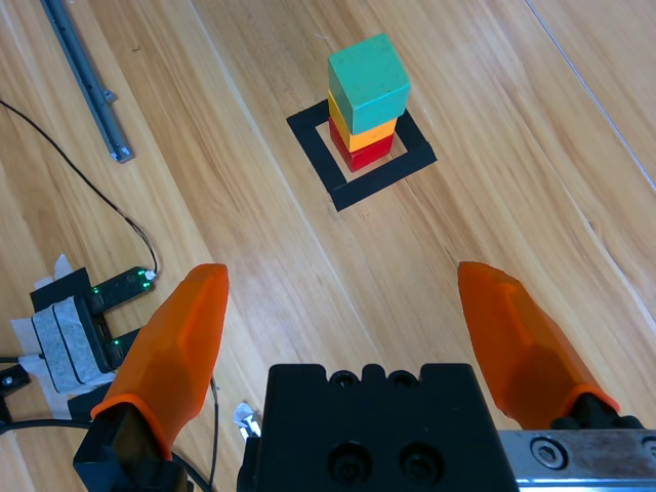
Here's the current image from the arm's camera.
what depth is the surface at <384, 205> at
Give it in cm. 36.1
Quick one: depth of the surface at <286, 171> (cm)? 36.8
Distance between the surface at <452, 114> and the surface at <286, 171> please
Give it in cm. 16.2
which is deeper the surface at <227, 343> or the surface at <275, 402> surface at <227, 343>
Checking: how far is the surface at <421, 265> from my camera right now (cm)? 35.2
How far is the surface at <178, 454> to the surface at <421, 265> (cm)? 26.5
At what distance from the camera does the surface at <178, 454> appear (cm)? 34.0
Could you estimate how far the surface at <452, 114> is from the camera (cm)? 36.9
